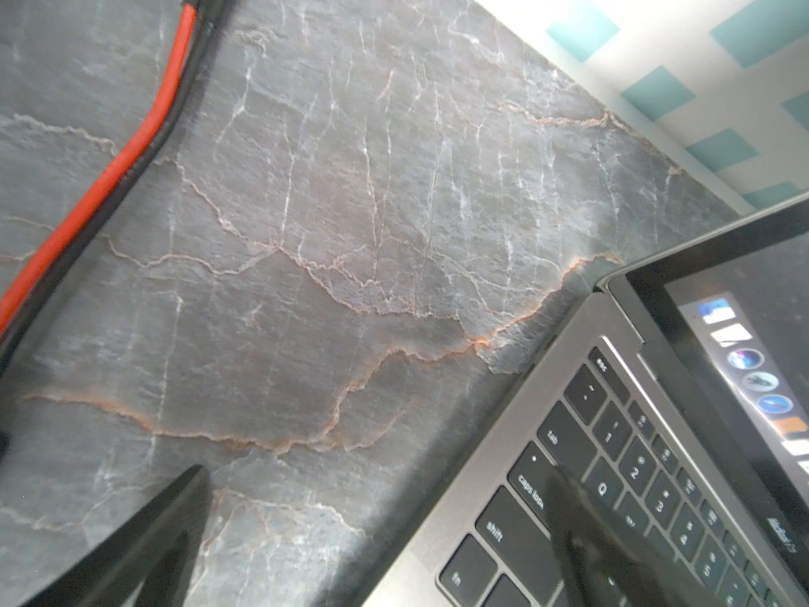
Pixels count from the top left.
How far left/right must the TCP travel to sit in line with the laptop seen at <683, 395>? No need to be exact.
Around 14 cm right.
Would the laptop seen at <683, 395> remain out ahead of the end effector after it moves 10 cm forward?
no
